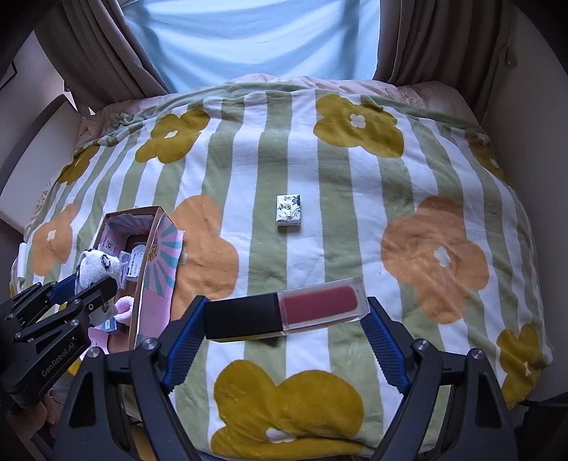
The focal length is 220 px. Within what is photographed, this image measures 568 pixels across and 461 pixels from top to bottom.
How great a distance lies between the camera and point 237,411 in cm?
26.7

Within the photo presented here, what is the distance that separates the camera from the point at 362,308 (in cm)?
9.4

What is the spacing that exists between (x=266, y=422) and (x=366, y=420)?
0.151 metres

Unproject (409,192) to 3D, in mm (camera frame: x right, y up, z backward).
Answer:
(274, 109, -411)

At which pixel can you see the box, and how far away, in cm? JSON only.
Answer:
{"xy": [156, 262], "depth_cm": 34.1}

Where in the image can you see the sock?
(94, 264)

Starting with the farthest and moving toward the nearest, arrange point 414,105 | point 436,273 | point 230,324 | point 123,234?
point 414,105 → point 123,234 → point 436,273 → point 230,324

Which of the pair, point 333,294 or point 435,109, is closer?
point 333,294

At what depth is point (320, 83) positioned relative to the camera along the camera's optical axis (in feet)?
1.952

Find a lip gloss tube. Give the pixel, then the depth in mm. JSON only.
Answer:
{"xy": [284, 312], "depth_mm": 98}

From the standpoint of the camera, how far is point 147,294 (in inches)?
11.93

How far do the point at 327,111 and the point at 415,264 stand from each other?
0.455 metres

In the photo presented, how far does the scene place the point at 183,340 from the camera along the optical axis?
76 mm

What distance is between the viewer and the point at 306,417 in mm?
240

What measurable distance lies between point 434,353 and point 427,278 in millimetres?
366

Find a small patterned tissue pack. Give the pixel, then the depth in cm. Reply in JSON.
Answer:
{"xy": [288, 213], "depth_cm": 42.2}

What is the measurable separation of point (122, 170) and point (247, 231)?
0.483 metres

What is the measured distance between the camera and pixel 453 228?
0.381m

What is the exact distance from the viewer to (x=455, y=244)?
370 millimetres

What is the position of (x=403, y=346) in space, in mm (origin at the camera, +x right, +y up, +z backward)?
(46, -40, -68)

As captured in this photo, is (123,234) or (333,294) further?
(123,234)
